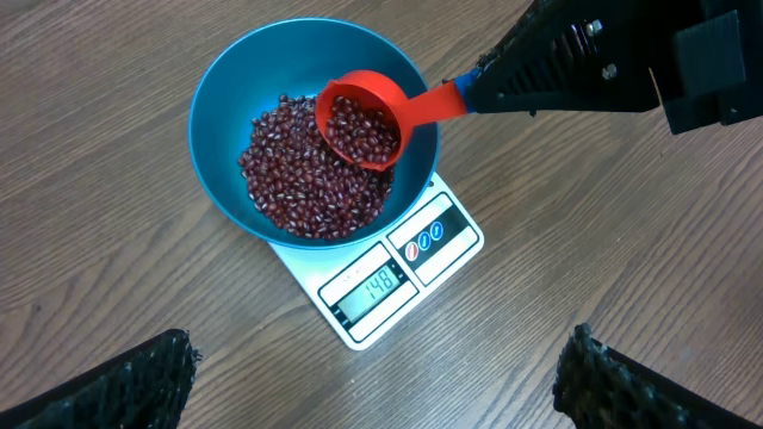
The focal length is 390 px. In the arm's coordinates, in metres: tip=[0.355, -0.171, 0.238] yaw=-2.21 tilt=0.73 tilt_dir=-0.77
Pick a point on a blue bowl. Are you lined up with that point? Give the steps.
Blue bowl: at (298, 53)
Going straight down, the gripper lands at: (349, 330)
Offset right in the picture ≈ -0.048 m
Offset up in the picture ≈ 0.206 m
Picture right, in the arm's axes = (cos(yaw), sin(yaw)) = (cos(-2.21), sin(-2.21)) = (-0.597, -0.803)
Picture up, in the arm's axes = (-sin(yaw), cos(yaw)) = (0.803, -0.597)
Move = offset right * picture right + offset up * picture up = -0.048 * (-0.597, -0.803) + 0.206 * (0.803, -0.597) = (0.194, -0.084) m
Goal = tip + move = (0.355, -0.171) + (0.194, -0.084) = (0.549, -0.255) m
Length of the move = sqrt(0.194^2 + (-0.084)^2) = 0.211 m
Lined up (within 0.02 m)? 0.211 >= 0.02, so no
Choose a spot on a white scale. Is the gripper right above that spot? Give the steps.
White scale: at (370, 279)
Going straight down, the gripper lands at: (349, 330)
Offset right in the picture ≈ 0.016 m
Offset up in the picture ≈ 0.041 m
Picture right, in the arm's axes = (cos(yaw), sin(yaw)) = (cos(-2.21), sin(-2.21)) = (-0.597, -0.803)
Picture up, in the arm's axes = (-sin(yaw), cos(yaw)) = (0.803, -0.597)
Move = offset right * picture right + offset up * picture up = 0.016 * (-0.597, -0.803) + 0.041 * (0.803, -0.597) = (0.023, -0.037) m
Goal = tip + move = (0.355, -0.171) + (0.023, -0.037) = (0.378, -0.208) m
Length of the move = sqrt(0.023^2 + (-0.037)^2) = 0.044 m
Lined up (within 0.02 m)? 0.044 >= 0.02, so no
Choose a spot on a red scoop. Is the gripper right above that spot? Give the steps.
Red scoop: at (364, 85)
Going straight down, the gripper lands at: (349, 330)
Offset right in the picture ≈ 0.000 m
Offset up in the picture ≈ 0.139 m
Picture right, in the arm's axes = (cos(yaw), sin(yaw)) = (cos(-2.21), sin(-2.21)) = (-0.597, -0.803)
Picture up, in the arm's axes = (-sin(yaw), cos(yaw)) = (0.803, -0.597)
Move = offset right * picture right + offset up * picture up = 0.000 * (-0.597, -0.803) + 0.139 * (0.803, -0.597) = (0.112, -0.083) m
Goal = tip + move = (0.355, -0.171) + (0.112, -0.083) = (0.467, -0.254) m
Length of the move = sqrt(0.112^2 + (-0.083)^2) = 0.139 m
Lined up (within 0.02 m)? 0.139 >= 0.02, so no
